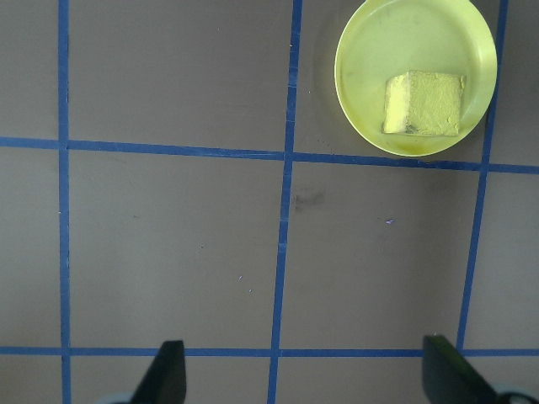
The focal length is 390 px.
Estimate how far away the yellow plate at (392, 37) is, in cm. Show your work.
Actual span ~ 18.2 cm
Edge pixels: (335, 78), (495, 78)
Span in the image = 495 - 335 = 160 px
Depth = focal length * actual span / span in the image = 390 * 18.2 / 160 = 44.4 cm
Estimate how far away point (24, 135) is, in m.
0.412
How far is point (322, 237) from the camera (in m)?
0.461
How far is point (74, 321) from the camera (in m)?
0.448
